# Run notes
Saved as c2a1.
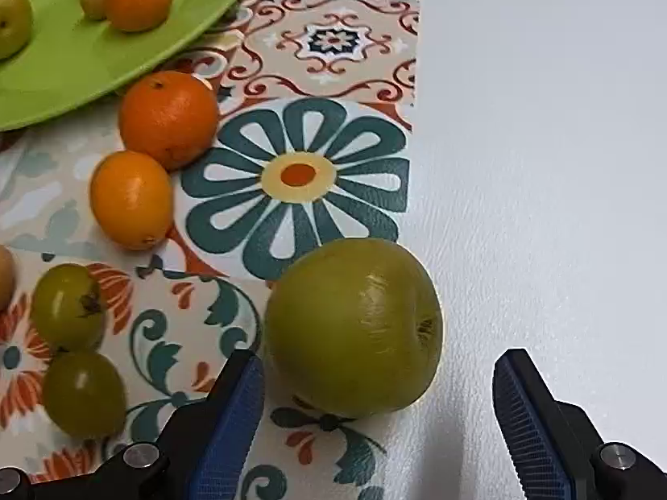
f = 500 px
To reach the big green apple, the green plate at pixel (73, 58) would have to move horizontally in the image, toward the right.
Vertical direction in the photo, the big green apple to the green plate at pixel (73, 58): up.
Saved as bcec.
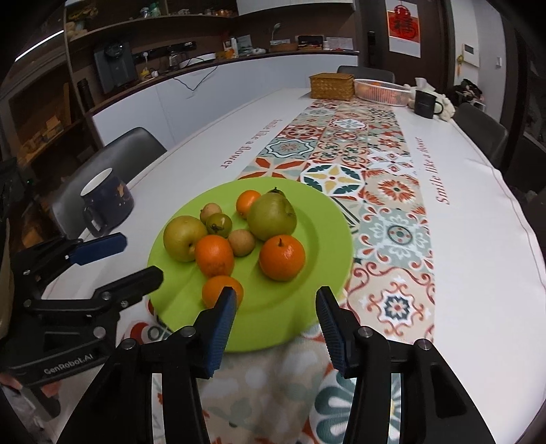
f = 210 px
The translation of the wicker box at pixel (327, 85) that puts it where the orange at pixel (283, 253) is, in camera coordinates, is 186 mm left, 580 mm down and 460 mm back.
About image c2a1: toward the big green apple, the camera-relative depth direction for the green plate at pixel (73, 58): closer
